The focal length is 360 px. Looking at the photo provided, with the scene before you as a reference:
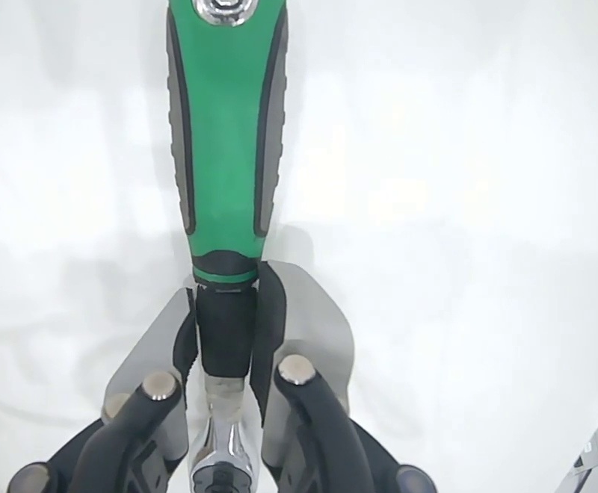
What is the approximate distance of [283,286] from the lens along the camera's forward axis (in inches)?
4.16

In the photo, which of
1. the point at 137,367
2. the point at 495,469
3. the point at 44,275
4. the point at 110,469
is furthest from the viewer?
the point at 495,469

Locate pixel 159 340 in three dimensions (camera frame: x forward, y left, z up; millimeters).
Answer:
(94, 39, -27)

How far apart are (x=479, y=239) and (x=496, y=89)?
0.156 feet

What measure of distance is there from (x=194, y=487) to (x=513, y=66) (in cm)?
17.9

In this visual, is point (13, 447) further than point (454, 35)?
Yes

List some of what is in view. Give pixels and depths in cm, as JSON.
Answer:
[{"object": "green-handled wrench", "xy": [226, 126], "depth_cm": 8.3}]

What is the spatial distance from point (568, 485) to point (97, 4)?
1558 mm

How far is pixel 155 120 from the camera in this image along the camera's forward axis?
104 mm

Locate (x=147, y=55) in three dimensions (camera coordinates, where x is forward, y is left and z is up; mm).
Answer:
(97, 42, 53)

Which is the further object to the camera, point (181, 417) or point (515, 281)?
point (515, 281)

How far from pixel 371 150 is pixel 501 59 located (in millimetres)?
42

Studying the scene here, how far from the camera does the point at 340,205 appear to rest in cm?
12.2

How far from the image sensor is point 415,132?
11.4 cm

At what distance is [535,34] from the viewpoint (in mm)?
106

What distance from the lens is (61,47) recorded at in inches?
3.65

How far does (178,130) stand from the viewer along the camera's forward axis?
85mm

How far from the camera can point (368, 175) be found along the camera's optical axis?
118 mm
